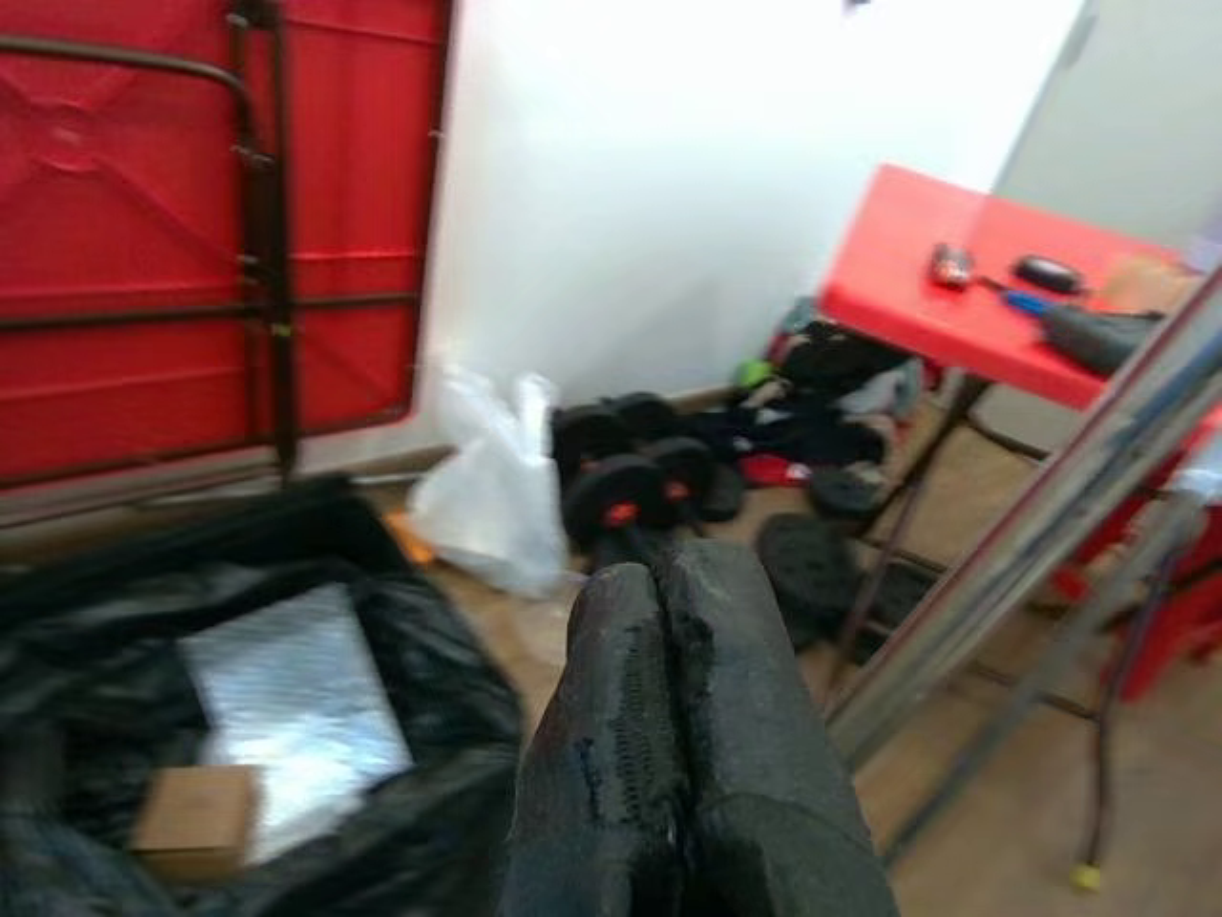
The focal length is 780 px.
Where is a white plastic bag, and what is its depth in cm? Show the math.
Position in the image: (485, 507)
Opposite edges: (487, 381), (487, 581)
Apparent span = 581 − 381 = 200 px
Real span ≈ 31.0 cm
Distance from the camera = focal length × real span ÷ apparent span = 780 × 31.0 ÷ 200 = 120.9 cm
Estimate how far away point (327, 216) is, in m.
0.959
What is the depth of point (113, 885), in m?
0.567
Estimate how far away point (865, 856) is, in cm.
6.5
